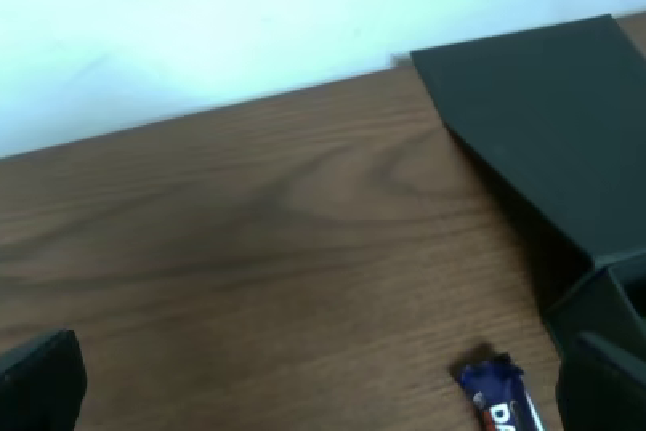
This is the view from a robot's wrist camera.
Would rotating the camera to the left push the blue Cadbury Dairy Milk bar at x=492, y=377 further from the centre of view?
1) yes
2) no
1

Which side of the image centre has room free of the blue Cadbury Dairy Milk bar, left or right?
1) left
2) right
1

